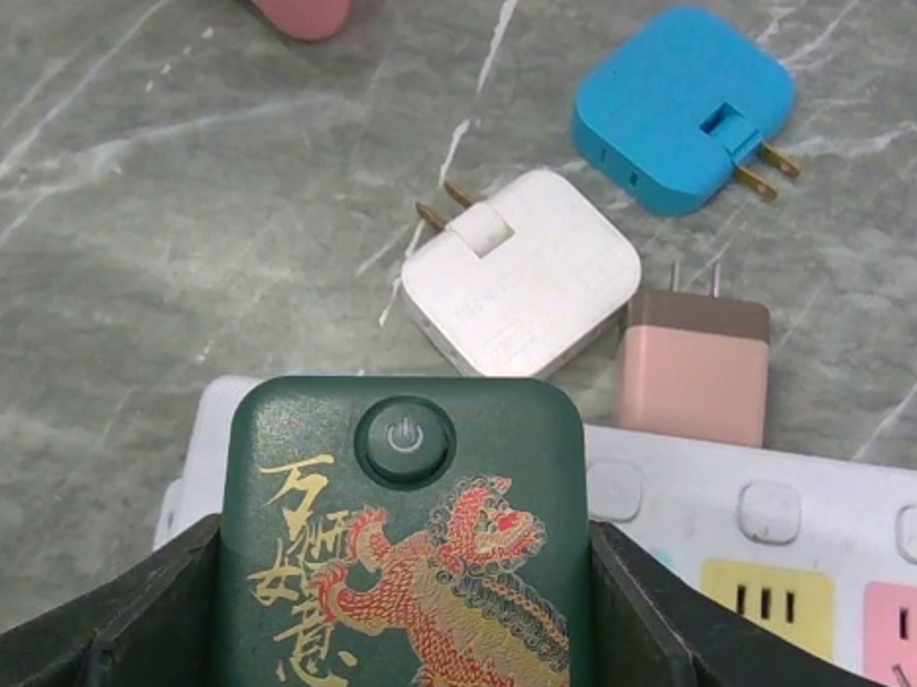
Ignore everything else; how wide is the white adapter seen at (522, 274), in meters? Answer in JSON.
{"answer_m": 0.067}

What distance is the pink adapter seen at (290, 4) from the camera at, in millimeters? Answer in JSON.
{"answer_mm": 290}

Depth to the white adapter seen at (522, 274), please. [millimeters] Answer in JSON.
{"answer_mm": 262}

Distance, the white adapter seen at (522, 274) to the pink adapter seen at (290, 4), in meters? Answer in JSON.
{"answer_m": 0.127}

